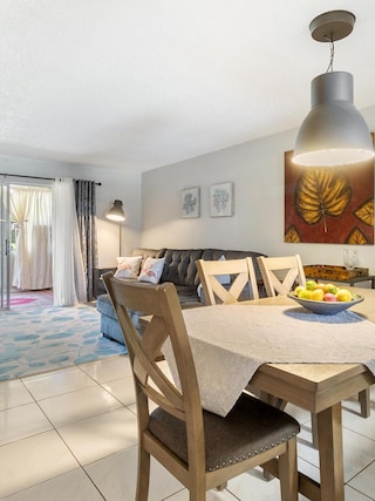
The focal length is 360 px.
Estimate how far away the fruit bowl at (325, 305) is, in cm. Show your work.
Edges: (289, 298), (363, 298)
Actual size ≈ 32.5 cm
Size in the image = 363 - 289 = 74 px
Depth = focal length × actual size / size in the image = 360 × 32.5 / 74 = 158.1 cm
